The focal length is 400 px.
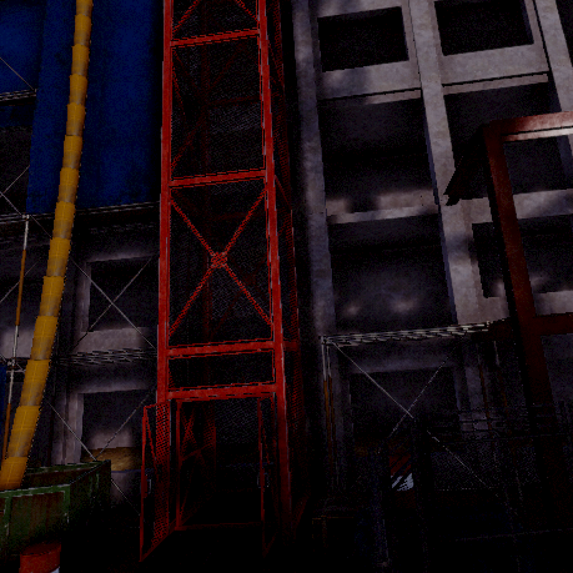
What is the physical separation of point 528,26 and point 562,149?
441cm

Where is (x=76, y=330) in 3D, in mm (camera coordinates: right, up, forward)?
(-6349, -1295, 12978)

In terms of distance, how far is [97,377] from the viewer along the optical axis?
12.6 metres

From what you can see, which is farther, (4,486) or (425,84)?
(425,84)

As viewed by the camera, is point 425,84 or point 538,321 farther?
point 425,84

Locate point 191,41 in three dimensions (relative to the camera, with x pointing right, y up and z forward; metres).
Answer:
(-2.47, 6.47, 10.42)

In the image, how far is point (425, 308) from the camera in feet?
49.1

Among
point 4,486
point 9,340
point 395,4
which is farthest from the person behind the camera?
point 9,340

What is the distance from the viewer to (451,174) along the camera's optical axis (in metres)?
11.4

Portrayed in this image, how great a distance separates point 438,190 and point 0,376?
12.8m

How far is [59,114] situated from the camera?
12.1 metres

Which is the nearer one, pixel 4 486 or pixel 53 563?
pixel 53 563

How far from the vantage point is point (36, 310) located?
17.9 meters

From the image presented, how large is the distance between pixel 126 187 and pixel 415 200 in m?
10.6

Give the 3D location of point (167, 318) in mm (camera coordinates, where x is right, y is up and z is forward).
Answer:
(-2602, -699, 9270)

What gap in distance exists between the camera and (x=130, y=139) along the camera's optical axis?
11.6 meters

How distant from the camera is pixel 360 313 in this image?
15.4 m

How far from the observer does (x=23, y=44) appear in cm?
1341

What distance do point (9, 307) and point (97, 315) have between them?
4.07m

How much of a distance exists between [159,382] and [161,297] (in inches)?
72.6

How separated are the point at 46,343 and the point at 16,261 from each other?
638 centimetres

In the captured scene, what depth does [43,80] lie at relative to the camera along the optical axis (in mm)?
12455

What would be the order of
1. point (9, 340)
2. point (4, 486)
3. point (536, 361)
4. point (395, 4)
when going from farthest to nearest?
point (9, 340) → point (395, 4) → point (4, 486) → point (536, 361)
